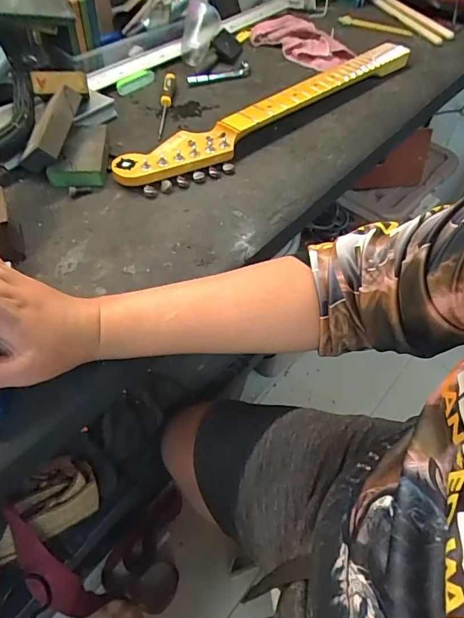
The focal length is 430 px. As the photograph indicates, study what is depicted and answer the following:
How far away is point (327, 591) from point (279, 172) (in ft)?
1.654

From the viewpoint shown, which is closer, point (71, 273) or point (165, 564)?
point (71, 273)

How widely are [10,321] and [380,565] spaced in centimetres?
32.2

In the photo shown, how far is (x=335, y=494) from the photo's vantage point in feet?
1.406

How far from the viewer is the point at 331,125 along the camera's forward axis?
708 mm

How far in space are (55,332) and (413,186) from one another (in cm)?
117.2

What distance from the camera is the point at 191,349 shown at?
408mm

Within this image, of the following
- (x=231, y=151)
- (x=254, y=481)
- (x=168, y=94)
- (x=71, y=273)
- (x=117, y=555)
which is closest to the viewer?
(x=71, y=273)

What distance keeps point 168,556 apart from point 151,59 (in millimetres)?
1026

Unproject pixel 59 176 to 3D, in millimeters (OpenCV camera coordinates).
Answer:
(-223, -172, 558)

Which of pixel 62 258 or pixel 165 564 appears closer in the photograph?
pixel 62 258

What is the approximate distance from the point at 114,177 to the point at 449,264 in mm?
427

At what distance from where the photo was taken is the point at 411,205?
1.212 meters

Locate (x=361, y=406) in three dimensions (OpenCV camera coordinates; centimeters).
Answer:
(36.6, 27.6, 121.4)

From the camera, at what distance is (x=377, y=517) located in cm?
34.2

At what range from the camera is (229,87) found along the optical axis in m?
0.757

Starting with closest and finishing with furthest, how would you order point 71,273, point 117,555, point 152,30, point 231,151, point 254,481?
point 71,273 < point 254,481 < point 231,151 < point 152,30 < point 117,555

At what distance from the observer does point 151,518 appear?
0.989 metres

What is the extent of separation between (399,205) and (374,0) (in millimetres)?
503

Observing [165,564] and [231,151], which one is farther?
[165,564]

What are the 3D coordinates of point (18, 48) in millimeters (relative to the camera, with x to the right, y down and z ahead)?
(-334, -409, 673)

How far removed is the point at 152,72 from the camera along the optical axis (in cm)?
73.9

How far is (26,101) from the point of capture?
0.597 metres
